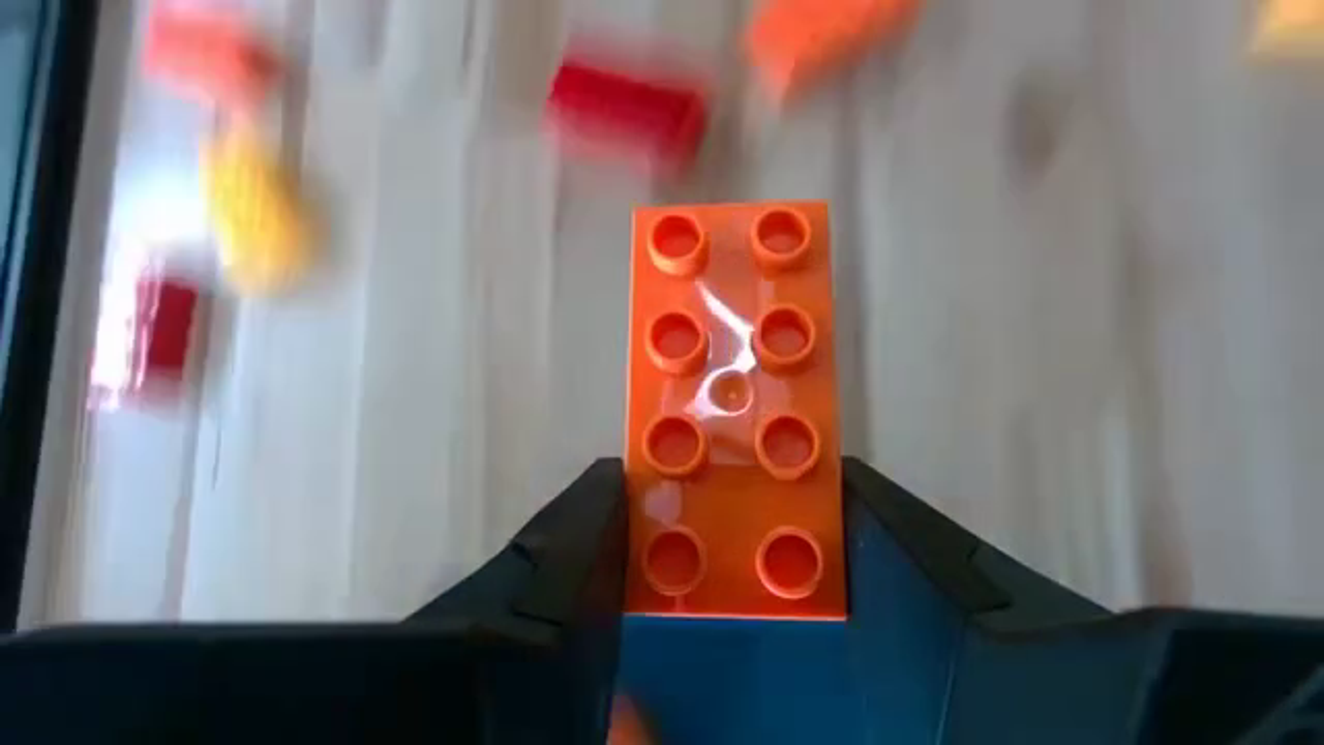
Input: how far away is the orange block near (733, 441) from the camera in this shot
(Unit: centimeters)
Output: 9.6 centimeters
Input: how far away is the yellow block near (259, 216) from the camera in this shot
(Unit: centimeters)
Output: 30.3 centimeters
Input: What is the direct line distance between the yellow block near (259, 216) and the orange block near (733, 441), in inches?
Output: 11.7 inches
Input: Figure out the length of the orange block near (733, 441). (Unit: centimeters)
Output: 6.1 centimeters
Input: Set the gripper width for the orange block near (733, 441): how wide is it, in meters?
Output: 0.030 meters
